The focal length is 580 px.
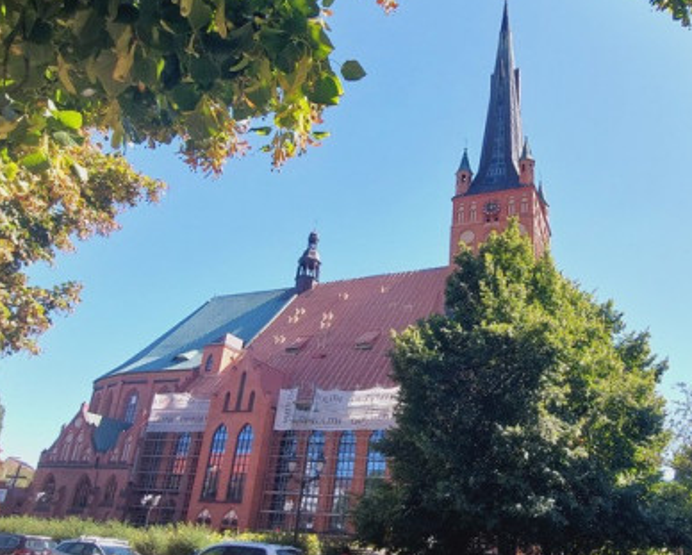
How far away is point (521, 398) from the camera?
17116mm

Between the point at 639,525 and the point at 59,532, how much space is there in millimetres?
28448

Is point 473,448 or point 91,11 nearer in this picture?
point 91,11

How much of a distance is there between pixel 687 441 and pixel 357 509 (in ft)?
47.2

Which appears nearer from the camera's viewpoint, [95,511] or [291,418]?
[291,418]

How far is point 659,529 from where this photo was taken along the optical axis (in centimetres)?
1680

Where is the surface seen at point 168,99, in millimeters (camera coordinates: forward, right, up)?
(3198, -849, 869)

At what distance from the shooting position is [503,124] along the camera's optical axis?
5134cm

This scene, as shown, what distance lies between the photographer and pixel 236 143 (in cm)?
559

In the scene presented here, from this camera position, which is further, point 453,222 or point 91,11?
point 453,222

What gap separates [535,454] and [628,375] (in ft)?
20.6

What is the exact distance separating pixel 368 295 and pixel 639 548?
35846mm

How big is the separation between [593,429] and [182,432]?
3933 cm

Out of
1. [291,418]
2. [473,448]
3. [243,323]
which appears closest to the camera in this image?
[473,448]

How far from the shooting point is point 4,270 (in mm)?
10470

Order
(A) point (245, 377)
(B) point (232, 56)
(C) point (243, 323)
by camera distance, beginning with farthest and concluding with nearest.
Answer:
1. (C) point (243, 323)
2. (A) point (245, 377)
3. (B) point (232, 56)

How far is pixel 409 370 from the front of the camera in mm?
18993

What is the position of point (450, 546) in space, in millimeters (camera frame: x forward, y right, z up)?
(18502, 3552, -9104)

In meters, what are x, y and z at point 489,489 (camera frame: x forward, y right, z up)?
(16.18, 4.27, -6.29)

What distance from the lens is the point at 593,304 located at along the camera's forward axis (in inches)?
942

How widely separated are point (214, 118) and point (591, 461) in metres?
17.2

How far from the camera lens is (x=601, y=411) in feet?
60.2

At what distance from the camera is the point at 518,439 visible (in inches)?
640
